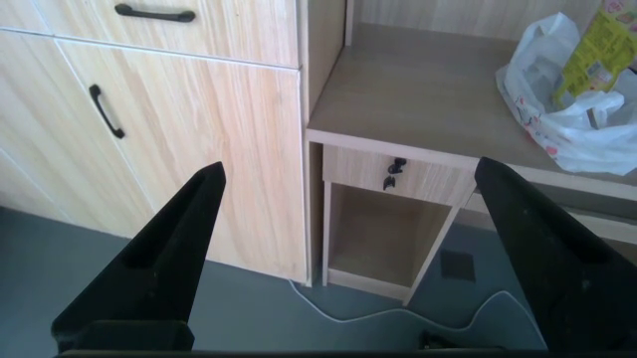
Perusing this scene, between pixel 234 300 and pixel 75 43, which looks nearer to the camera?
pixel 75 43

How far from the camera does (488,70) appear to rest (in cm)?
66.9

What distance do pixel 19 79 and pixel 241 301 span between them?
2.488 feet

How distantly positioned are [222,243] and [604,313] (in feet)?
2.958

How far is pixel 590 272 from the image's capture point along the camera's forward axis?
77mm

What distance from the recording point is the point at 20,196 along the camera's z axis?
3.340ft

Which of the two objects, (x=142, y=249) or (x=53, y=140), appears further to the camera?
(x=53, y=140)

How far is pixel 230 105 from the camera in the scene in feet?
1.793

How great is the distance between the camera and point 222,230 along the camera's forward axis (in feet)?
2.796

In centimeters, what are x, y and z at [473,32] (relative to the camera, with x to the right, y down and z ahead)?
(36.4, -35.7, 75.2)

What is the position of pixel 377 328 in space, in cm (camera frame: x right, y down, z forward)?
(17.9, 41.9, 95.4)

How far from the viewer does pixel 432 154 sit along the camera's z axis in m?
0.522

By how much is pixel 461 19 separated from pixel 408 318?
813 mm

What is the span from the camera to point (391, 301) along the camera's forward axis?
100.1 cm

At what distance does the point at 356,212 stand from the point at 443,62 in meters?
0.540

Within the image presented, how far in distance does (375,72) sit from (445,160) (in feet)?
0.817

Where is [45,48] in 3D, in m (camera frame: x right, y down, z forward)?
(-0.457, -0.233, 0.549)

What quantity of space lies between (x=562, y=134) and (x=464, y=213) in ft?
2.244

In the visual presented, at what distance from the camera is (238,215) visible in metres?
0.783

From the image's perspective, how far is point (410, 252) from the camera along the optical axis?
3.244 feet

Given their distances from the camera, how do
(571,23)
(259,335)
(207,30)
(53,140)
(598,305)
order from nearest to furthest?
(598,305)
(207,30)
(571,23)
(53,140)
(259,335)

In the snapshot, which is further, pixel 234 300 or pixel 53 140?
pixel 234 300

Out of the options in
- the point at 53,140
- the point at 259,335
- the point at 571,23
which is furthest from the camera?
the point at 259,335
